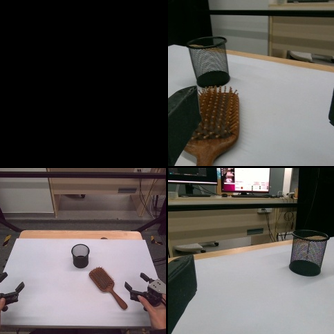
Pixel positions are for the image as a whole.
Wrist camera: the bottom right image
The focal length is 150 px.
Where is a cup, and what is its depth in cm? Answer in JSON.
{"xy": [309, 252], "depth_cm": 35.1}
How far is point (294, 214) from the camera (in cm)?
188.5
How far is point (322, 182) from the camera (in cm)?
145.9
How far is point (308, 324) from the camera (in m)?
0.24
